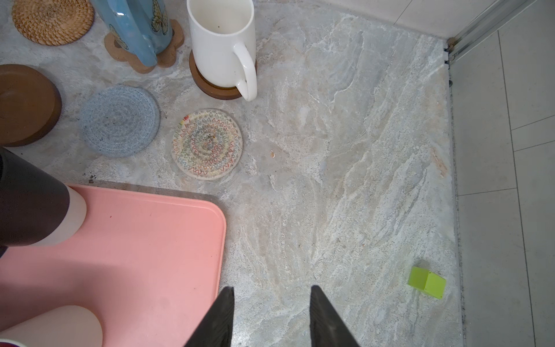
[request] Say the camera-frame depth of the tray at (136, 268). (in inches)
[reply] 10.3 inches
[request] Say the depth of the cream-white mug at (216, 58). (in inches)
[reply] 10.2 inches
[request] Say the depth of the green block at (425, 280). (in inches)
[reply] 11.5 inches
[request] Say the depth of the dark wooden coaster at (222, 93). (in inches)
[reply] 12.3 inches
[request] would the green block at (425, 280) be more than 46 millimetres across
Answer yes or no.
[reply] no
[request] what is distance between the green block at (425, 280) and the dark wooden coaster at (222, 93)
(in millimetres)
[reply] 410 millimetres
